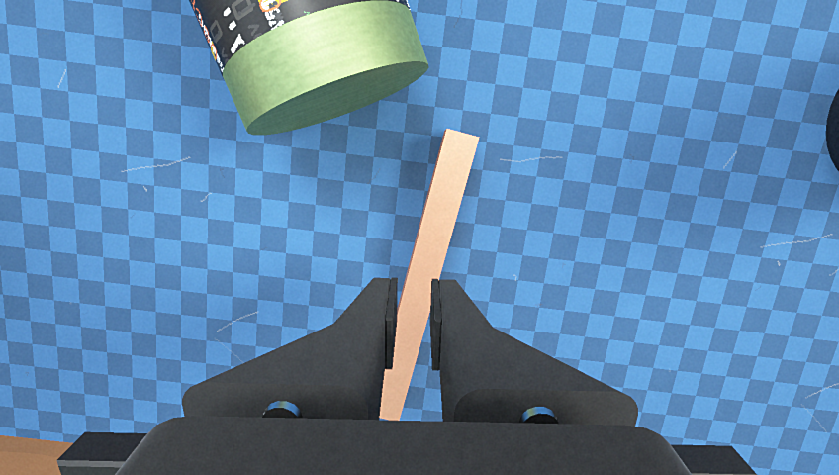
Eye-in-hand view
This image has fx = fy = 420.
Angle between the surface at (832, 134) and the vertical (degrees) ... 0°
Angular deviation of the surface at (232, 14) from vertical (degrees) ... 63°
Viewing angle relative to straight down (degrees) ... 12°
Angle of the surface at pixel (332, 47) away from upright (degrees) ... 75°
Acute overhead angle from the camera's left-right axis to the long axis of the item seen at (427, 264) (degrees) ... 75°
